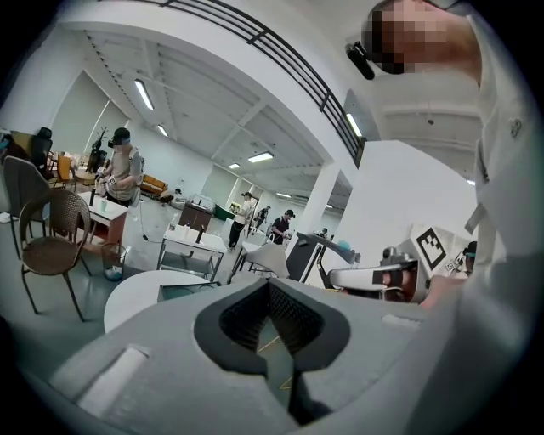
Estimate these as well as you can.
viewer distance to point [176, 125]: 3.16 m.
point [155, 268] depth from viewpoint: 1.40 m.
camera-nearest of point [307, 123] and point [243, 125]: Point [307, 123].
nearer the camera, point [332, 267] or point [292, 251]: Point [332, 267].
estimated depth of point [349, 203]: 2.43 m.
